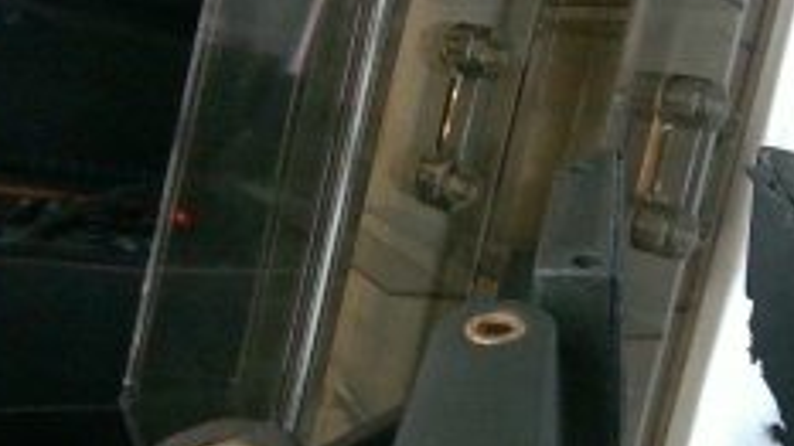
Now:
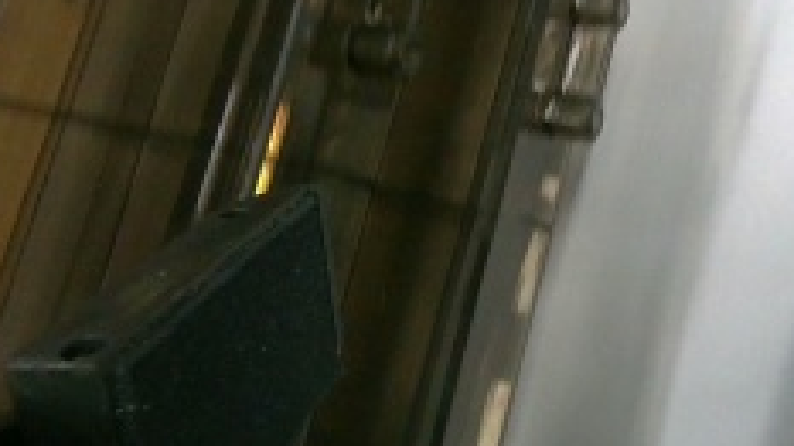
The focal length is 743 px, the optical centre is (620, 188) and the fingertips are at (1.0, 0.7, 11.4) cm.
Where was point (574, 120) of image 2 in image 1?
[652, 235]
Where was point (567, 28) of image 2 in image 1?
[655, 127]
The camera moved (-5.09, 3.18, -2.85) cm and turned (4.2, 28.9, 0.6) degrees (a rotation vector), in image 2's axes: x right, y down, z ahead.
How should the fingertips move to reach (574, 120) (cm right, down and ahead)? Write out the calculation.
Match in image 1: (652, 235)
Lens distortion: small
With the camera's turn undone = (652, 235) rotated by (-4.2, -28.9, -0.6) degrees = (250, 302)
Shift in x = 250 - 574 = -324 px
Pixels from centre = 250 - 620 = -370 px
Depth = (focal length * move right - pixels from centre * move ahead) / shift = (743 * (-5.09) - (-370) * (-2.85)) / (-324) = (-3781.87 - 1054.5) / (-324) = -4836.37 / (-324) = 14.9 cm
Right of the camera = (x - centre x) * depth / focal length = (574 - 620) * 14.9 / 743 = -0.9 cm
Down from the camera = (y - centre y) * depth / focal length = (120 - 188) * 14.9 / 743 = -1.4 cm
Offset = (right, down, depth) - fingertips = (-0.9, -1.4, 14.9) - (1.0, 0.7, 11.4) = (-1.9, -2.1, 3.5) cm
Between the fingers? no
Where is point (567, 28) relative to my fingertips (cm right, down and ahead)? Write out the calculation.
Match in image 1: (655, 127)
Lens distortion: small
With the camera's turn undone = (655, 127) rotated by (-4.2, -28.9, -0.6) degrees = (254, 181)
Shift in x = 254 - 567 = -313 px
Pixels from centre = 254 - 620 = -366 px
Depth = (focal length * move right - pixels from centre * move ahead) / shift = (743 * (-5.09) - (-366) * (-2.85)) / (-313) = (-3781.87 - 1043.1) / (-313) = -4824.97 / (-313) = 15.4 cm
Right of the camera = (x - centre x) * depth / focal length = (567 - 620) * 15.4 / 743 = -1.1 cm
Down from the camera = (y - centre y) * depth / focal length = (28 - 188) * 15.4 / 743 = -3.3 cm
Offset = (right, down, depth) - fingertips = (-1.1, -3.3, 15.4) - (1.0, 0.7, 11.4) = (-2.1, -4.0, 4.0) cm
Between the fingers? no
